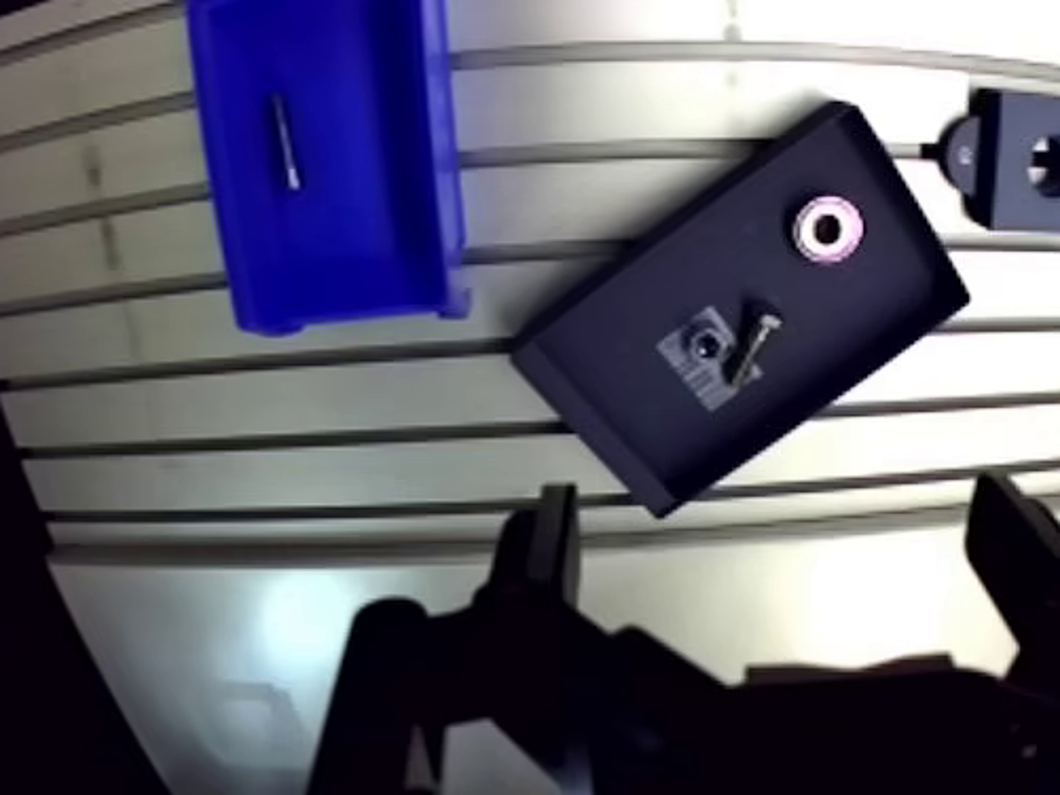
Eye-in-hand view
the dark tray long side: 0.210m
measured distance the dark tray at pixel [671, 434] to the blue bin at pixel [320, 70]: 0.267m
depth reading for the blue bin: 0.350m
